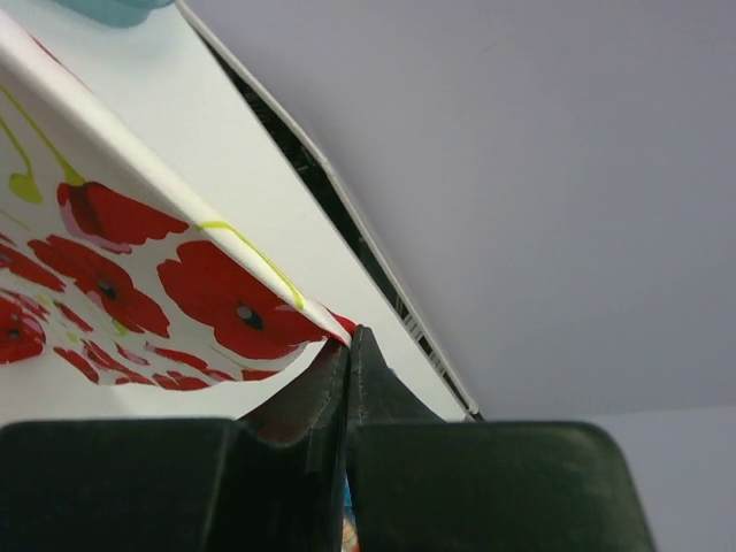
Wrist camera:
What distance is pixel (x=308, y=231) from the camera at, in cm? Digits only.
70.7
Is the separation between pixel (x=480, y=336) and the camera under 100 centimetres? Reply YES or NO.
YES
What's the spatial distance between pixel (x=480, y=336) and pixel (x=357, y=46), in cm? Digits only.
48.4
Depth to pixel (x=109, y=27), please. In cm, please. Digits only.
58.8
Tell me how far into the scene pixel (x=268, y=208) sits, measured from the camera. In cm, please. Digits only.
67.0
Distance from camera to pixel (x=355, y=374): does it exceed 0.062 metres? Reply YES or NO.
YES
